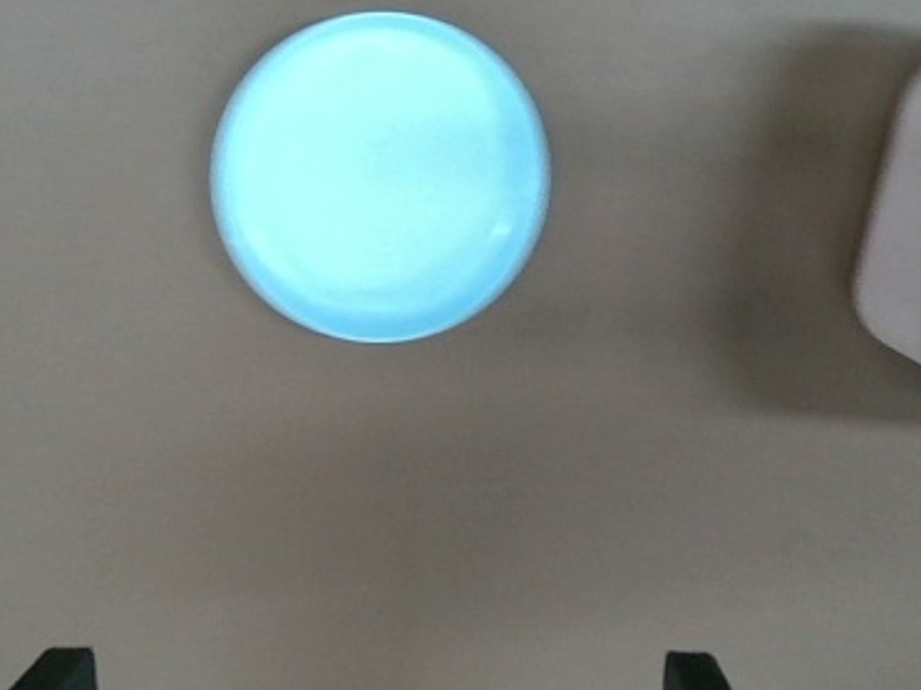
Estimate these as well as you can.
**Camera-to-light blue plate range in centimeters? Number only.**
55.2

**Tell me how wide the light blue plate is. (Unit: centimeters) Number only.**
19.1

